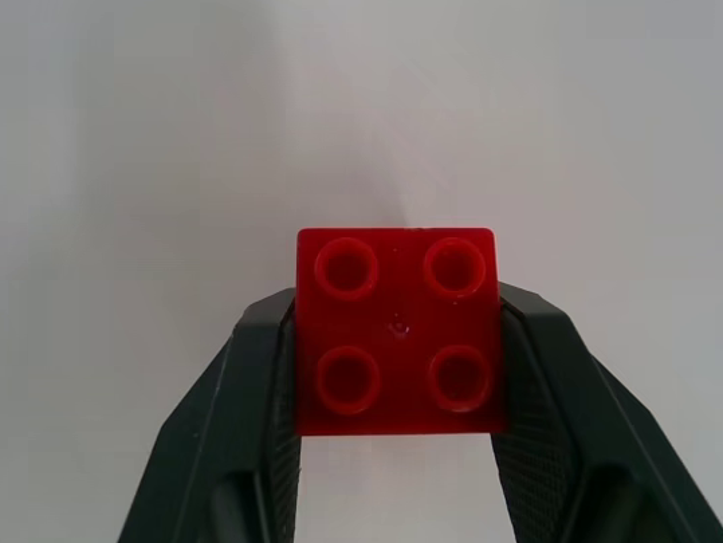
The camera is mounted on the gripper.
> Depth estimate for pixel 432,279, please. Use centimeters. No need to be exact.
The camera is 8 cm from pixel 432,279.
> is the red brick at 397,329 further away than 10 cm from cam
no
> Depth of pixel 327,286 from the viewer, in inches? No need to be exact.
About 3 in from the camera.
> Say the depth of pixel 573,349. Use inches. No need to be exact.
3 in, roughly.
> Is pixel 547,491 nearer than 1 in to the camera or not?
no
